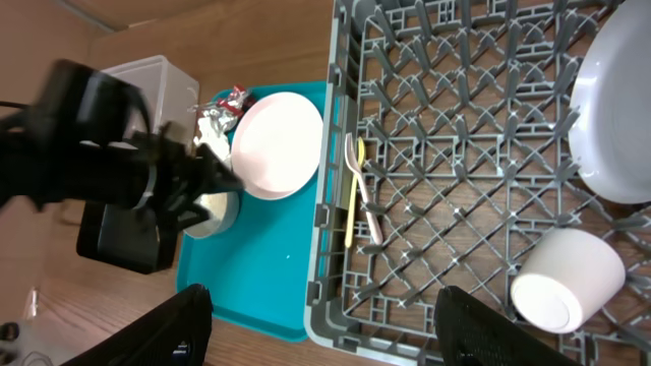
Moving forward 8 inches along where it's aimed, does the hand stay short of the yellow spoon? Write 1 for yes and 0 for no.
1
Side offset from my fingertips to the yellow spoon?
2.1 inches right
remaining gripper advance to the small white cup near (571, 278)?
5.9 inches
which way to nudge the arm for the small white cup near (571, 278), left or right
right
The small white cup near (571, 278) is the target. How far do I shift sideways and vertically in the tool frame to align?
8.4 inches right and 4.8 inches down
